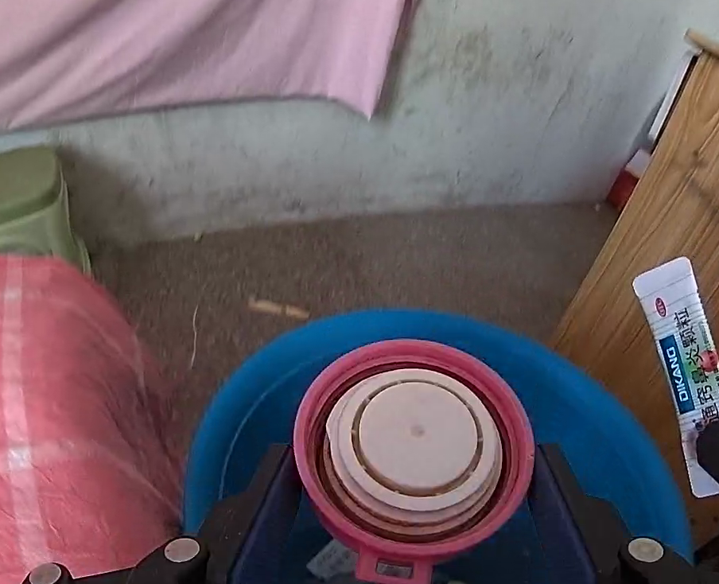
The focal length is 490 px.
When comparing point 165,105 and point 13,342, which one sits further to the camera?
point 165,105

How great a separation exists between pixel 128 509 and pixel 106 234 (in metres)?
0.950

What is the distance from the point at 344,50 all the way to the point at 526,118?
0.652m

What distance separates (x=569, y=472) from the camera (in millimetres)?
92

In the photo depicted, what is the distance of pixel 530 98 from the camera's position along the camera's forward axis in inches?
49.28

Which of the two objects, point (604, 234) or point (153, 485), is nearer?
point (153, 485)

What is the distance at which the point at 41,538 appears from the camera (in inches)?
4.40

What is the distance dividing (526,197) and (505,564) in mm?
1381

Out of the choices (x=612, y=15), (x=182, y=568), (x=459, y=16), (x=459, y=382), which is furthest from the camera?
(x=612, y=15)

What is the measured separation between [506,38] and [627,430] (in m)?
1.122

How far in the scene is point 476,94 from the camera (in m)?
1.165

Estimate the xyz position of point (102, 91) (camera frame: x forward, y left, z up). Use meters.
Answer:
(0.721, 0.455, 0.356)

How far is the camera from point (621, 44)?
124.3 cm

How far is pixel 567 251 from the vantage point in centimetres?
138.8

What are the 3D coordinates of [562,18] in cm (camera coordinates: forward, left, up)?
(109.8, -52.8, 76.1)

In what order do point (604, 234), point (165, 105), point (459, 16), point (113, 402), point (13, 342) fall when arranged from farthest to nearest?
point (604, 234) > point (459, 16) > point (165, 105) > point (113, 402) > point (13, 342)

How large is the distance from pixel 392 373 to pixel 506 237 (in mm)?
1315

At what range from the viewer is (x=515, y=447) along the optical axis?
0.105m

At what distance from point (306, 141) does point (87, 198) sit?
1.605 feet

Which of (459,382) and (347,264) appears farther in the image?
(347,264)

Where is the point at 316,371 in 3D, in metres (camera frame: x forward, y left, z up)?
(0.270, 0.025, -0.044)

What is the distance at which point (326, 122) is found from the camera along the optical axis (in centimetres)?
104.0

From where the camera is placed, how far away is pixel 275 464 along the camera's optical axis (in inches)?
4.04
